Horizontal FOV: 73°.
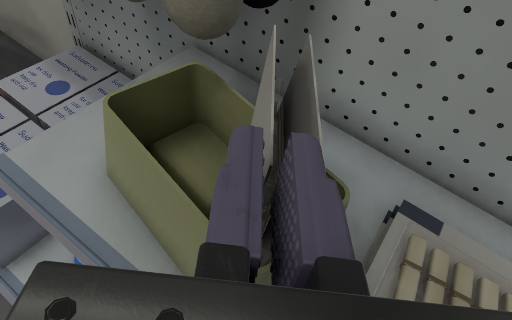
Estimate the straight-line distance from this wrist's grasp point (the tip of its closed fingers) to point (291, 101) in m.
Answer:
0.099

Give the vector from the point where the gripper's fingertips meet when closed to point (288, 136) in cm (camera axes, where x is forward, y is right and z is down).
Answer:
(7.9, 1.5, -1.8)

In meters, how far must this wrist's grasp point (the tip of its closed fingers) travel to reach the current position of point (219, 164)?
0.226

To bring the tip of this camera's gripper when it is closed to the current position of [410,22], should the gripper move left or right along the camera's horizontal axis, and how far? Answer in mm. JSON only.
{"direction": "right", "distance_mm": 130}

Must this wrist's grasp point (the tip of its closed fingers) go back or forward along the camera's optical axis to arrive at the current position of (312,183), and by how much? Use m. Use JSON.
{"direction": "back", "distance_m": 0.032}

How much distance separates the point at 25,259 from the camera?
0.514 meters

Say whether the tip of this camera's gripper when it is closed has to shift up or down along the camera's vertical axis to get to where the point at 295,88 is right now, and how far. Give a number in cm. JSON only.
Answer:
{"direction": "up", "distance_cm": 4.8}

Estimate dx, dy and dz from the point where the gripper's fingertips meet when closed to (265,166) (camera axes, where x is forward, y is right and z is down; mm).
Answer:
(19, 0, -1)

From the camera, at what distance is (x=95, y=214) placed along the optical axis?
0.998 feet

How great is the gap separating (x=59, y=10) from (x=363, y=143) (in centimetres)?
76.5

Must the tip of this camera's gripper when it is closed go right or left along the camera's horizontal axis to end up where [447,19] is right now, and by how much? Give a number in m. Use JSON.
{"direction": "right", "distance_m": 0.153}

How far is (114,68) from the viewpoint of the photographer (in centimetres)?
65.6

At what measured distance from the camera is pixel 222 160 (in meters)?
0.357

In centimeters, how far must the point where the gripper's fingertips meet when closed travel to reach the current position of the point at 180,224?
13.1

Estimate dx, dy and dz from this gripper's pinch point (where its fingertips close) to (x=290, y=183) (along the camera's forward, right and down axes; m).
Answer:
(-0.023, 0.006, 0.004)

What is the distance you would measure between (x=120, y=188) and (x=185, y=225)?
11.1 centimetres

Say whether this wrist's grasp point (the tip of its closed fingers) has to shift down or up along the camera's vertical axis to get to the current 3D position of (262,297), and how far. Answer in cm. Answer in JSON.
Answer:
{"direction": "down", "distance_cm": 2.2}

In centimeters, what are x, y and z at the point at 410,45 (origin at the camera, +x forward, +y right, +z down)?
(31.2, 14.0, -10.4)

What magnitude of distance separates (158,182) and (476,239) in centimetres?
30.8

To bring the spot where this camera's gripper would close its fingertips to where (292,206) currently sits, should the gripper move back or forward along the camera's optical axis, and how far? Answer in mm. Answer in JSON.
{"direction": "back", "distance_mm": 31}
